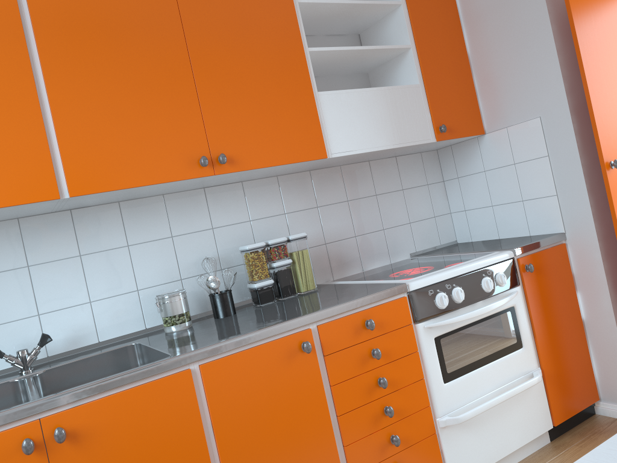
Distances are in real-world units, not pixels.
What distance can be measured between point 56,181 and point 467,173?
6.82 ft

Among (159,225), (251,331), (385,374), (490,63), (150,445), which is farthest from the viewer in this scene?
(490,63)

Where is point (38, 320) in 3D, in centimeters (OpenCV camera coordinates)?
(-95, 36, 200)

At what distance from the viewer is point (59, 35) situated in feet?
5.89

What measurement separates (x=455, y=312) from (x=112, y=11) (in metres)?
1.70

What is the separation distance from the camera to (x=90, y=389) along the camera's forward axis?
1.44 metres

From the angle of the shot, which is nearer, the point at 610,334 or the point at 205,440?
the point at 205,440

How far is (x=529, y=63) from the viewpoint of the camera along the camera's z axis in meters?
2.48

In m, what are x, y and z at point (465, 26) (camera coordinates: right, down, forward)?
(0.89, -1.02, 2.74)

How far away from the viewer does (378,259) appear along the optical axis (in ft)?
9.14

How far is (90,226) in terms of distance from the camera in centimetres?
212

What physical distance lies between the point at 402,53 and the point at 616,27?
0.94 m

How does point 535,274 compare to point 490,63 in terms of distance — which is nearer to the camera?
point 535,274

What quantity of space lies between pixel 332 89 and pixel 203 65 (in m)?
0.92

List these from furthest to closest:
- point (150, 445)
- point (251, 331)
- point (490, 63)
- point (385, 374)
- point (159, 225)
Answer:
point (490, 63)
point (159, 225)
point (385, 374)
point (251, 331)
point (150, 445)

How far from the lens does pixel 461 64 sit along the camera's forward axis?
2.72m

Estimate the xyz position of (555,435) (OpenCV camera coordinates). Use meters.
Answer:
(1.16, 0.93, 2.35)

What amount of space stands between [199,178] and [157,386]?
0.81m

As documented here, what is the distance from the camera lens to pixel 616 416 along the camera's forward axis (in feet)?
7.92

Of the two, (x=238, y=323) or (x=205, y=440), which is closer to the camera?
(x=205, y=440)

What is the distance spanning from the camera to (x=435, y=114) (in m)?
2.59

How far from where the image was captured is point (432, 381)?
2.01 metres

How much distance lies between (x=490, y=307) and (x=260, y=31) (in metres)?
1.45
